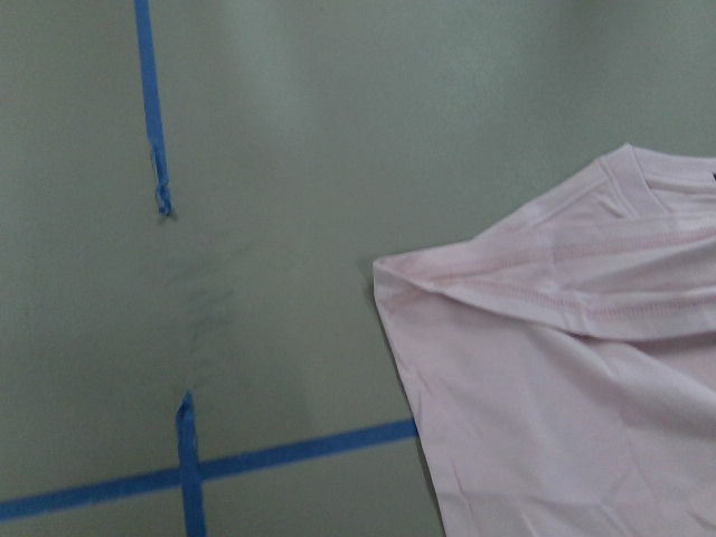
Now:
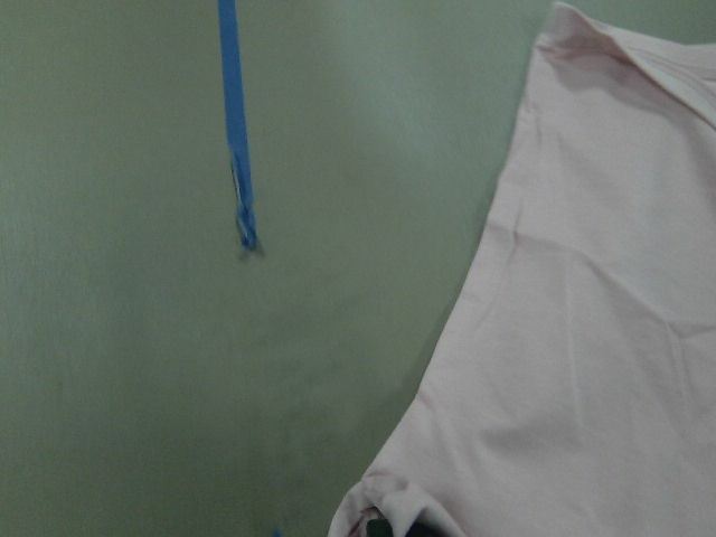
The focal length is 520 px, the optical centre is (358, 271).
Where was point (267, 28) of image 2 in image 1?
[177, 40]
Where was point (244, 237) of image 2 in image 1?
[161, 207]
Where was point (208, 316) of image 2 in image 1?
[136, 265]
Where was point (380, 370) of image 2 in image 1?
[261, 299]
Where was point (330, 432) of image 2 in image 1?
[225, 341]
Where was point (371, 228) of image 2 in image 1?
[256, 199]
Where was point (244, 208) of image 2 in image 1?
[161, 185]
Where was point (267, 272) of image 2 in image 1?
[180, 233]
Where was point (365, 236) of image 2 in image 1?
[251, 205]
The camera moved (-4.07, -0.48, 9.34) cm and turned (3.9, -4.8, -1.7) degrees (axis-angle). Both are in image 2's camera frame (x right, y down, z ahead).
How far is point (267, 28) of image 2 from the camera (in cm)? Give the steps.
Same point in image 1: (177, 40)
Lens distortion: small
Corrected for the turn = (177, 40) rotated by (-3.9, 4.8, 1.7) degrees = (235, 82)
Shift in y = 82 - 28 = 54 px
Pixels from centre = 82 - 271 = -189 px
Depth = (focal length · move down - pixels from centre · move ahead) / shift = (520 · (-0.48) - (-189) · 9.34) / 54 = (-249.6 - (-1765.26)) / 54 = 1515.66 / 54 = 28.1 cm
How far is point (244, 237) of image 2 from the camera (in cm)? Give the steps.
Same point in image 1: (161, 207)
Lens distortion: small
Corrected for the turn = (161, 207) rotated by (-3.9, 4.8, 1.7) degrees = (212, 239)
Shift in x = 212 - 244 = -32 px
Pixels from centre = 212 - 358 = -146 px
Depth = (focal length · move right - pixels from centre · move ahead) / shift = (520 · (-4.07) - (-146) · 9.34) / (-32) = (-2116.4 - (-1363.64)) / (-32) = -752.76 / (-32) = 23.5 cm
